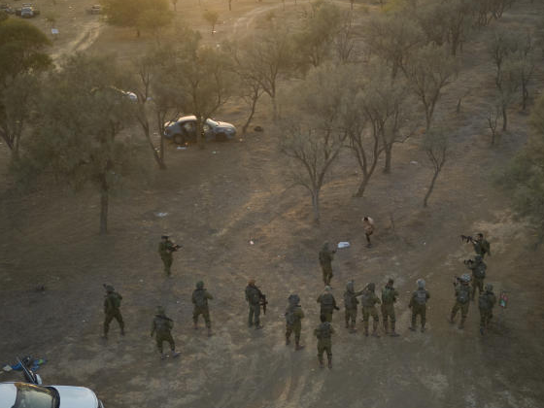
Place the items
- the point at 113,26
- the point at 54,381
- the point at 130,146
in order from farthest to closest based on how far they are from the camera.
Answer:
the point at 113,26 → the point at 130,146 → the point at 54,381

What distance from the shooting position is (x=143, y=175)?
19.8m

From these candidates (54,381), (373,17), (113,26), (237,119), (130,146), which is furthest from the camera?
(113,26)

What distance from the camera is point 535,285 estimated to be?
53.0 feet

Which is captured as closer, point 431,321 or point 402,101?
point 431,321

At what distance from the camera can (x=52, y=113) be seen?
61.9 feet

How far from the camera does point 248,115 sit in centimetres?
3428

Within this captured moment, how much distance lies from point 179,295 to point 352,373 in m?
6.17

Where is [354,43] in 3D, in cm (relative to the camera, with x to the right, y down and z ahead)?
(795, -1546, 5051)

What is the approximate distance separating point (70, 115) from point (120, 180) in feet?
8.76

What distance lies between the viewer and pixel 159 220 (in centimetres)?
2135

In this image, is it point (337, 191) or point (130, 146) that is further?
point (337, 191)

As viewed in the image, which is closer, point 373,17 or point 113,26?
point 373,17

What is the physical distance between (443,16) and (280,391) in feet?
132

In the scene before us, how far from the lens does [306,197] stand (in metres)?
23.1

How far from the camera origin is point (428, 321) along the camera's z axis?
14832mm

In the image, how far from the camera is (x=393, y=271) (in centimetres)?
1733

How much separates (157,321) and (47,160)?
327 inches

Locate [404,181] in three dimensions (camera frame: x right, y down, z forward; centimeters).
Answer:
(623, -107, 2435)

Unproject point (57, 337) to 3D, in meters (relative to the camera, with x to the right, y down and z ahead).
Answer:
(-5.53, 3.49, 14.59)

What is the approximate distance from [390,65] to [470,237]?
18729 mm

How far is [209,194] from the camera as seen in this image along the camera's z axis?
23.6 meters

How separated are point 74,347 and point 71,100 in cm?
874
